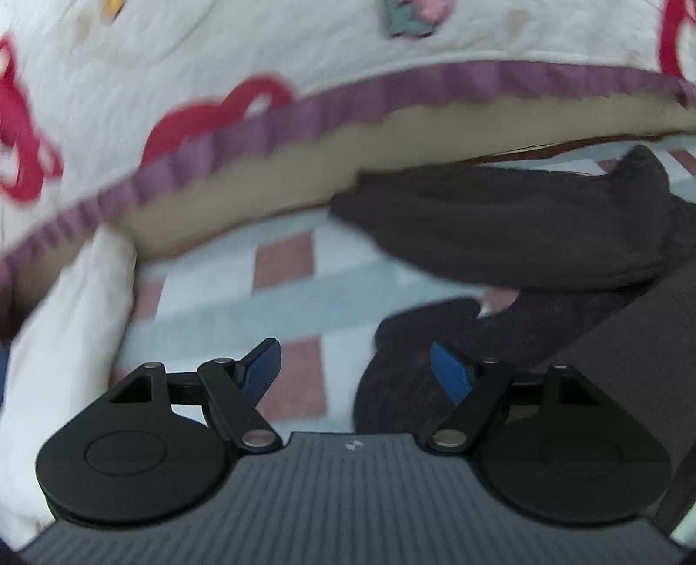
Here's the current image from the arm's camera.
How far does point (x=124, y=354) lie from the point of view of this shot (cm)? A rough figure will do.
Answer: 33
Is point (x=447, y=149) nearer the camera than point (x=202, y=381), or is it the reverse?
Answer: point (x=202, y=381)
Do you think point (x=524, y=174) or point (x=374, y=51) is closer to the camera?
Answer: point (x=374, y=51)
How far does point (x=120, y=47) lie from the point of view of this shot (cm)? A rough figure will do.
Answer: 20
